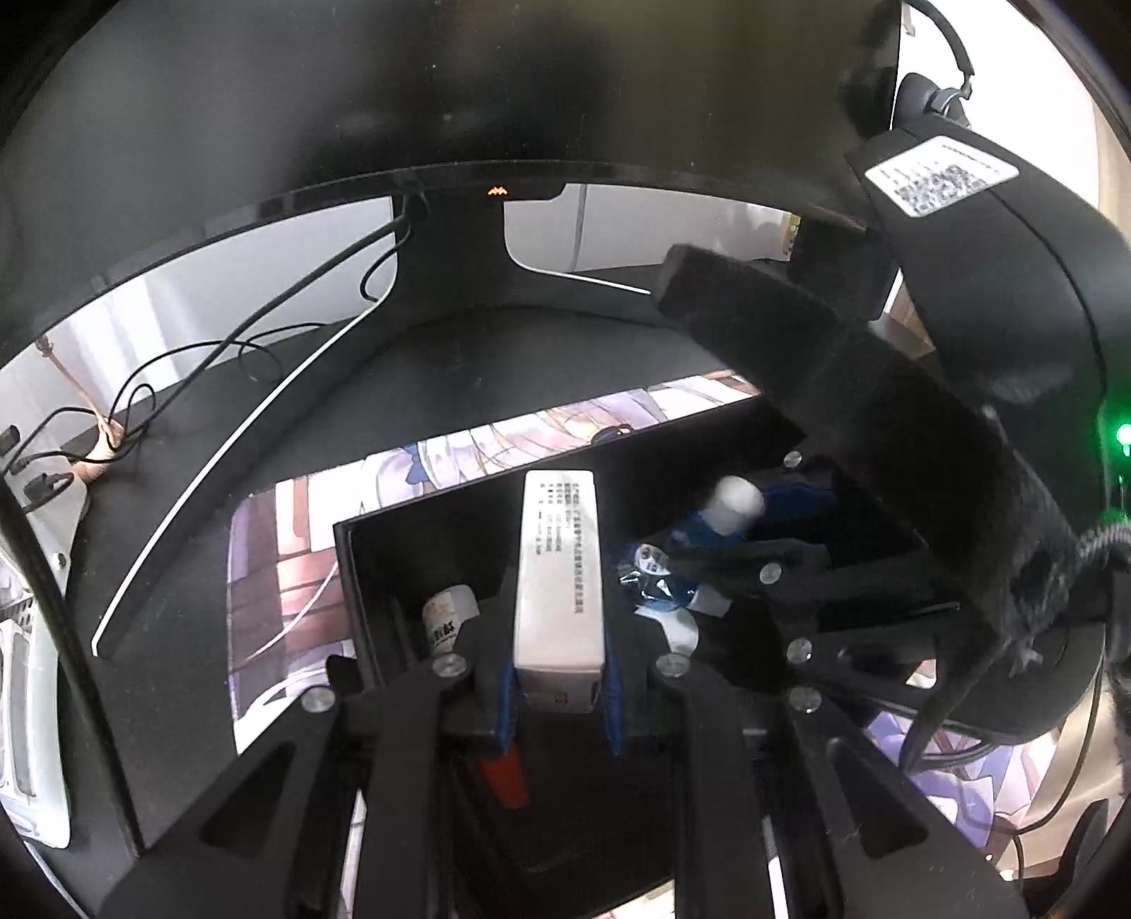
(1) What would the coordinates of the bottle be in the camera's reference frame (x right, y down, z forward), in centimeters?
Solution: [5.8, 1.0, 13.9]
